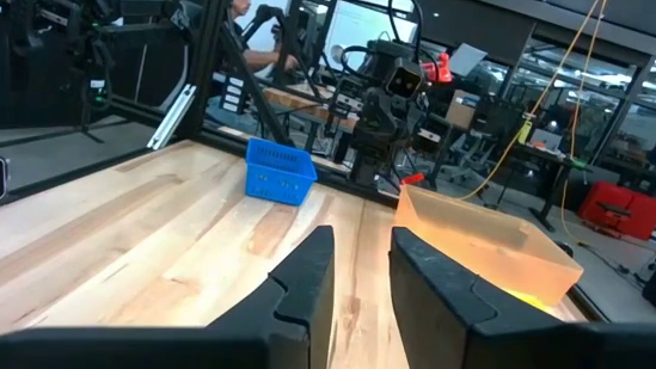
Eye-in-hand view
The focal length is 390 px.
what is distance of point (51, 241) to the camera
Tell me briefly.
Point (51, 241) appears at a camera distance of 0.37 meters.
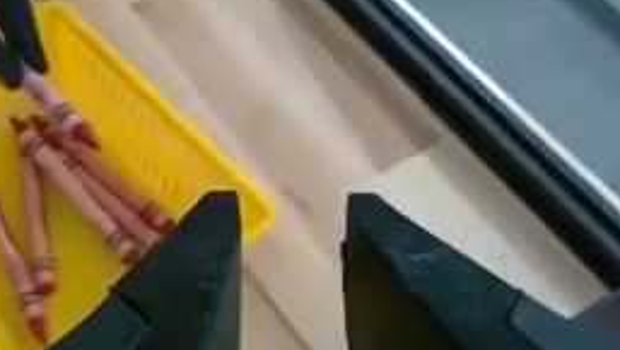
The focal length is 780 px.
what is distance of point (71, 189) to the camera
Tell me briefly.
Point (71, 189) appears at a camera distance of 0.34 meters.
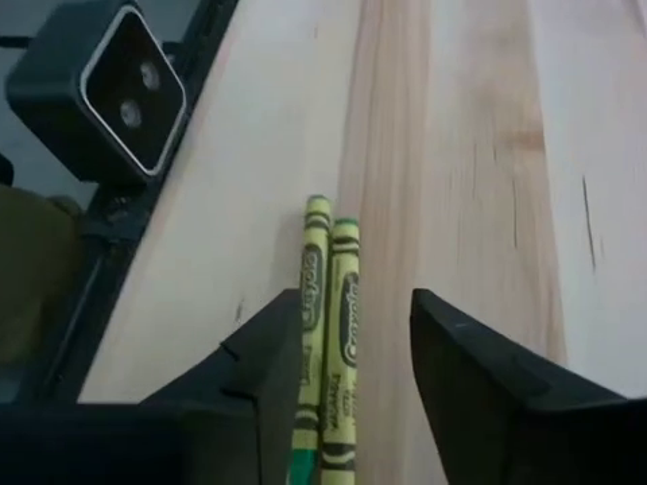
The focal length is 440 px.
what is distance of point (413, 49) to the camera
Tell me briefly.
Point (413, 49) appears at a camera distance of 0.19 meters.
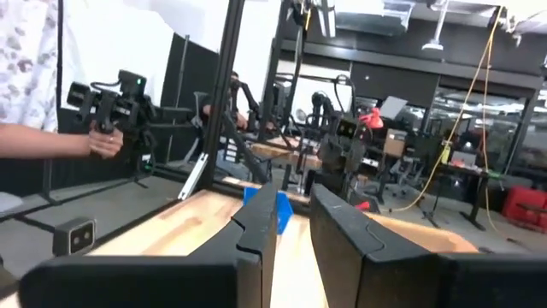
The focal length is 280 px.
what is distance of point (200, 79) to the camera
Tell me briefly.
Point (200, 79) appears at a camera distance of 3.66 meters.
